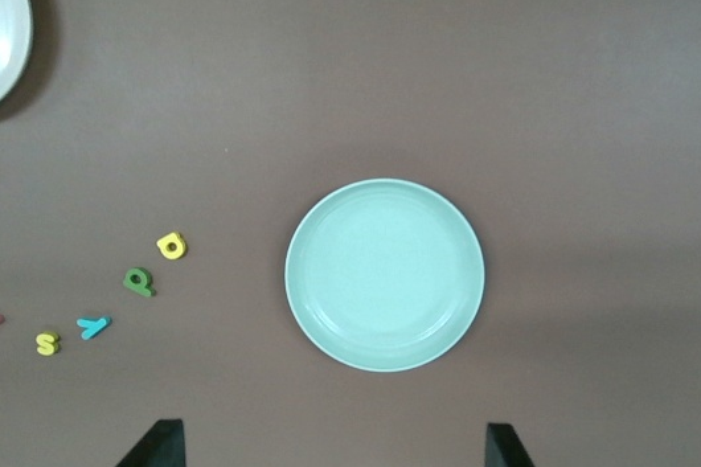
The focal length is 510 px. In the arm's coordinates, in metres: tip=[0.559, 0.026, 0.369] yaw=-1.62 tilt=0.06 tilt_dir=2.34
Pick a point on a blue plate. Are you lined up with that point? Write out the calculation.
Blue plate: pixel (384, 262)
Where the gripper would land: (375, 248)
Error right in the image ≈ 0.009 m
Error up in the image ≈ -0.016 m
Image right, in the arm's axes = (cos(yaw), sin(yaw)) = (cos(-1.62), sin(-1.62)) = (-0.049, -0.999)
Image up, in the arm's axes = (-sin(yaw), cos(yaw)) = (0.999, -0.049)
Move = error right * image right + error up * image up = 0.009 * (-0.049, -0.999) + (-0.016) * (0.999, -0.049) = (-0.016, -0.008) m
New position = tip + move = (0.559, 0.026) + (-0.016, -0.008) = (0.543, 0.018) m
Distance to move = sqrt((-0.016)^2 + (-0.008)^2) = 0.018 m
Lined up (within 0.02 m)? 0.018 < 0.02, so yes
